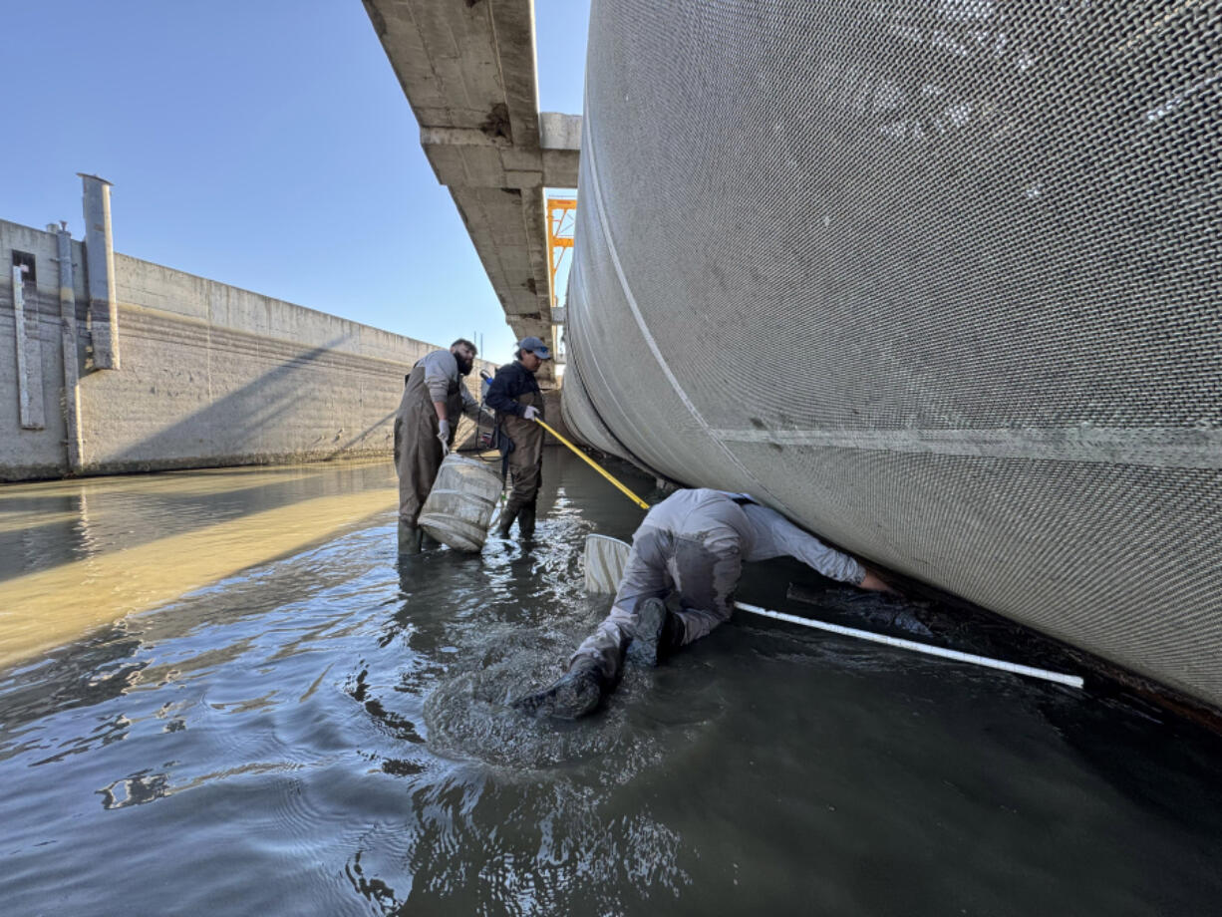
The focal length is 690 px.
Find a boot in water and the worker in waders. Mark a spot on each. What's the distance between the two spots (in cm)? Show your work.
Boot in water: at (567, 694), depth ~ 195.9 cm
Worker in waders: at (697, 581), depth ~ 243.5 cm
Difference across the image ~ 49.0 cm
Depth difference = 243.5 - 195.9 = 47.6 cm
Distance = sqrt(difference across the image**2 + depth difference**2) = sqrt(49.0**2 + 47.6**2) = 68.3 cm
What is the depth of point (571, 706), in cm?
195.2
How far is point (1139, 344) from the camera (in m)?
1.090
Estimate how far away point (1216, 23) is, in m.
0.929
